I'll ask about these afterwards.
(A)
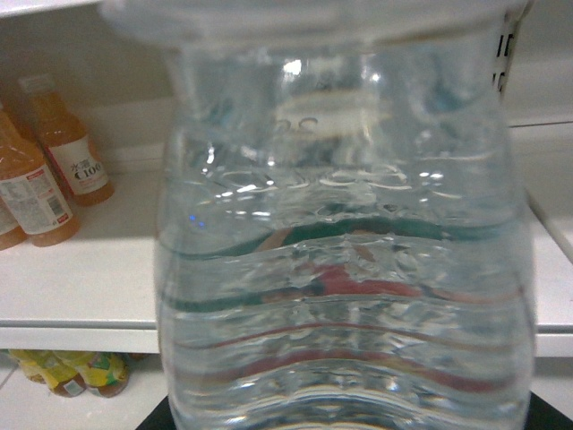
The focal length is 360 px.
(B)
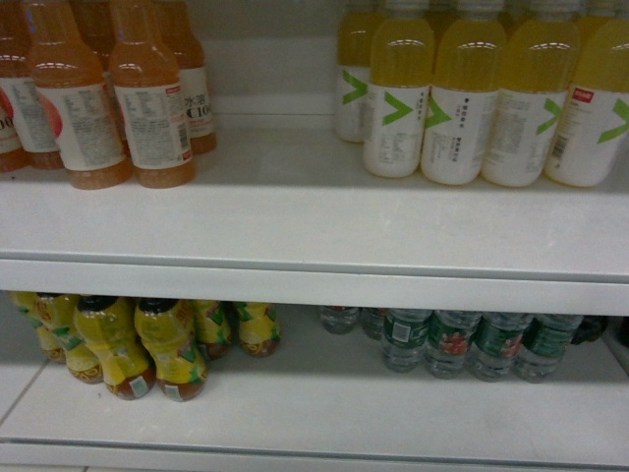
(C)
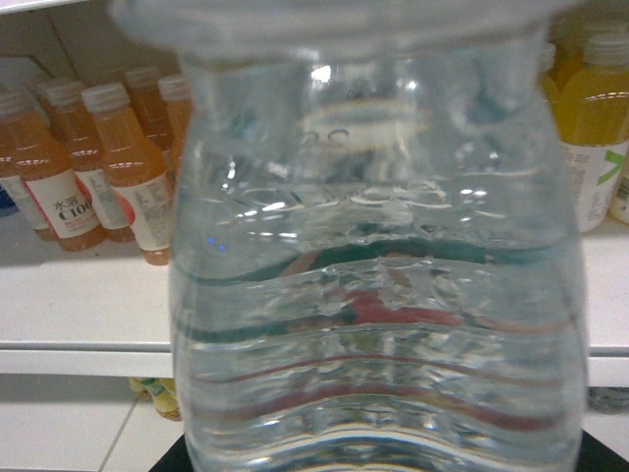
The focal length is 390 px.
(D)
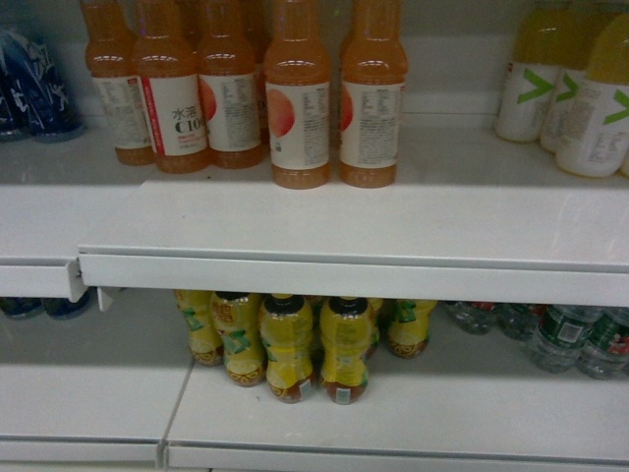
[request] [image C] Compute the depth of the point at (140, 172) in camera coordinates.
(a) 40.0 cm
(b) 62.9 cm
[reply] a
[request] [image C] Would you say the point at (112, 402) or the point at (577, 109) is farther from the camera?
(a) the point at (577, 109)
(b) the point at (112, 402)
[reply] b
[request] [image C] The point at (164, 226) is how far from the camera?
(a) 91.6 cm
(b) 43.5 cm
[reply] b
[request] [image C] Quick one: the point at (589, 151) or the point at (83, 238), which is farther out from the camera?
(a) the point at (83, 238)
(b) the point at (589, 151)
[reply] a
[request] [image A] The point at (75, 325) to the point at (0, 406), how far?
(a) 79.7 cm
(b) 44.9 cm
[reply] b
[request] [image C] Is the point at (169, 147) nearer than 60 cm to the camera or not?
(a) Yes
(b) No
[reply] a
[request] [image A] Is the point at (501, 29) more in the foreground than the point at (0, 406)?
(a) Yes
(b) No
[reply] a
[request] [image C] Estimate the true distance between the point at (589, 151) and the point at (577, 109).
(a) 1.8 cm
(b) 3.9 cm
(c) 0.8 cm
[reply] b
